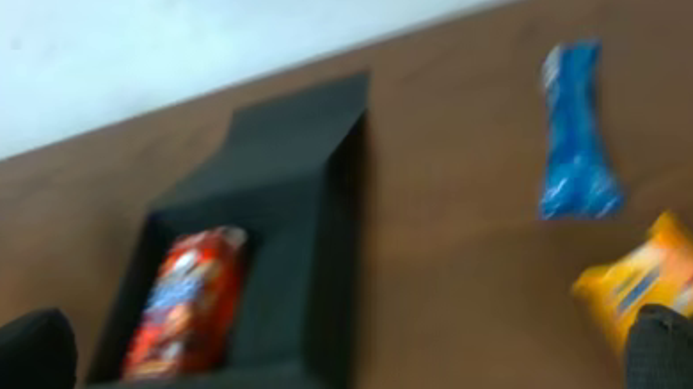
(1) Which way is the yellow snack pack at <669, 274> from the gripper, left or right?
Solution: right
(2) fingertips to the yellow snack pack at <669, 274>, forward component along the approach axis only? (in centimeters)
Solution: 24.6
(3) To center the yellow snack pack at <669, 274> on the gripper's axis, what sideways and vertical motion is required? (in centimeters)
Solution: 22.1 right, 17.4 down
